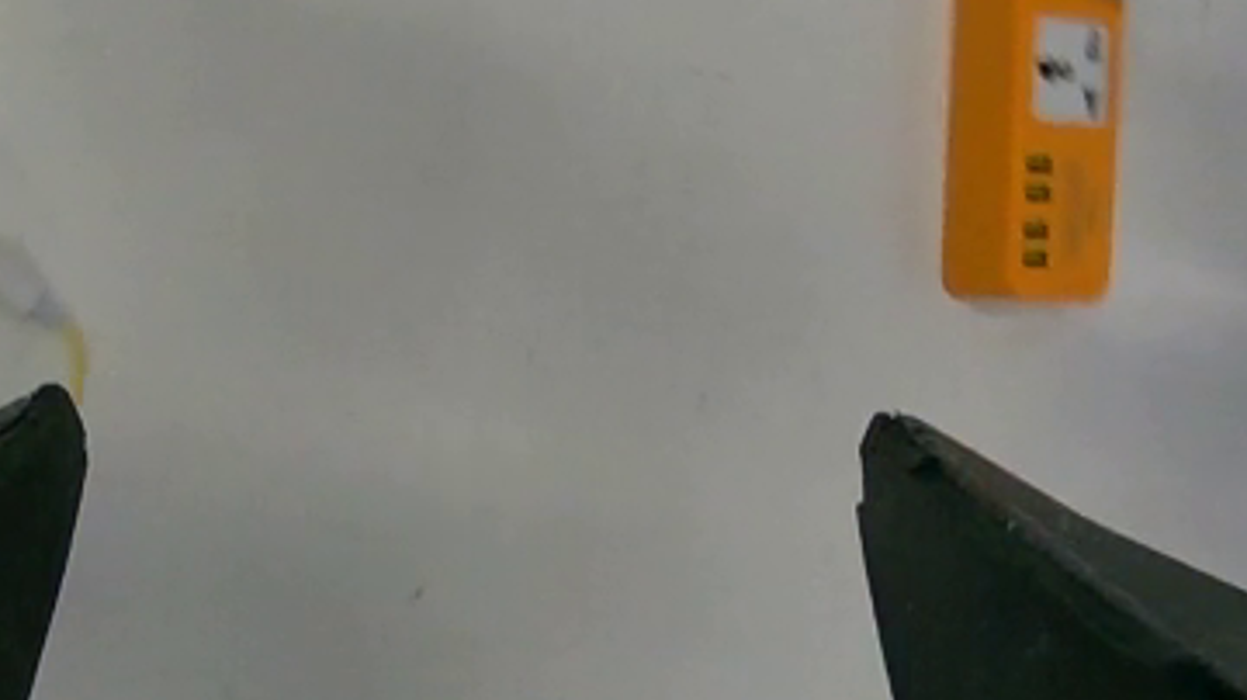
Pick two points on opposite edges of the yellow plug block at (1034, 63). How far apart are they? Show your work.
Actual span ≈ 5.7 cm
Opposite edges: (955, 60), (1121, 68)
Span in the image = √((1121 − 955)² + (68 − 60)²) = 166 px
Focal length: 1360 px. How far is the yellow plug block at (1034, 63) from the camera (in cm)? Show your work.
Depth = focal length × actual span / span in the image = 1360 × 5.7 / 166 = 46.7 cm
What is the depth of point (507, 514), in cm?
40.4
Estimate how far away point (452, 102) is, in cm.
39.1
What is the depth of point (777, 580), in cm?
44.7
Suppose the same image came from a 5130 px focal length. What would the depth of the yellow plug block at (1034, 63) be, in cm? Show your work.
Depth = focal length × actual span / span in the image = 5130 × 5.7 / 166 = 176.2 cm
